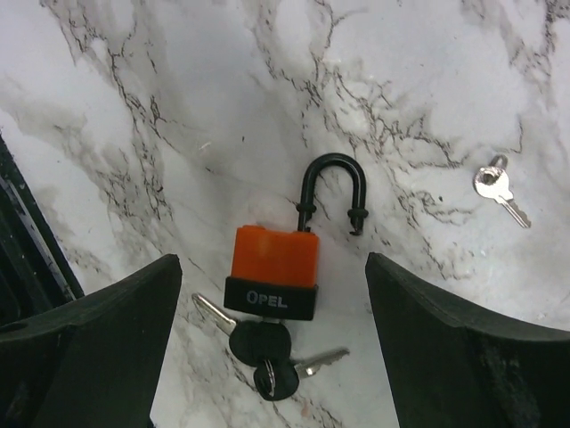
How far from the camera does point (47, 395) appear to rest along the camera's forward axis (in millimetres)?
67

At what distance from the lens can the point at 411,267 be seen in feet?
0.578

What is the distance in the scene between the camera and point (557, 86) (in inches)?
6.30

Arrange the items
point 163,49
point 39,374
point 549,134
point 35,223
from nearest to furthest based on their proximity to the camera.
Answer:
point 39,374, point 549,134, point 163,49, point 35,223

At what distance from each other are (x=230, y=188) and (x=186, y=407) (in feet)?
0.433

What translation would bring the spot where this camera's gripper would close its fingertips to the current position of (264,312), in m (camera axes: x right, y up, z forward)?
(-0.005, -0.027, 0.018)

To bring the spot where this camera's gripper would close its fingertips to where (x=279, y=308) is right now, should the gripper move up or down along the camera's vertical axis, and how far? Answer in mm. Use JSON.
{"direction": "down", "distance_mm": 25}

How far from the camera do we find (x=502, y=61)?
164 millimetres

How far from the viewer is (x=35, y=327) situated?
0.245ft

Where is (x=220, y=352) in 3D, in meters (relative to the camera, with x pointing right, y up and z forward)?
(-0.038, -0.078, 0.200)

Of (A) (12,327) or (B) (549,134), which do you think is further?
(B) (549,134)

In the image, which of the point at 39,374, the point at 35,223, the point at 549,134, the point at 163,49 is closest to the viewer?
the point at 39,374

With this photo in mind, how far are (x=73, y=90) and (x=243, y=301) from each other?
167 mm

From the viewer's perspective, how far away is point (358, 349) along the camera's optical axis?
0.183 meters

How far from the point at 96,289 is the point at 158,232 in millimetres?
57

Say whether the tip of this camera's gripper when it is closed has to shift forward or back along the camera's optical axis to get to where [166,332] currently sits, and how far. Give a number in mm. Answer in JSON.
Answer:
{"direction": "back", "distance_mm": 18}

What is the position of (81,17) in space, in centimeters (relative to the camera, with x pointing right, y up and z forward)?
(-12.5, 12.0, 20.9)

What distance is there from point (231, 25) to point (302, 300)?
0.152 metres

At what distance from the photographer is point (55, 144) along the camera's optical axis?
0.217 m

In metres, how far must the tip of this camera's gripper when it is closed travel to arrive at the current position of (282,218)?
0.044

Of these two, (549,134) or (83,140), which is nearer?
(549,134)

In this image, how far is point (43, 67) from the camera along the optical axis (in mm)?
216

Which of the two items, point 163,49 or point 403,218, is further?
point 163,49

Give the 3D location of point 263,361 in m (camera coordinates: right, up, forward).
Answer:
(-0.012, -0.074, 0.177)

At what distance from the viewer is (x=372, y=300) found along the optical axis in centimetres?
14.0

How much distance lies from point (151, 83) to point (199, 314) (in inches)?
5.37

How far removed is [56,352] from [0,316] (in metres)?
0.208
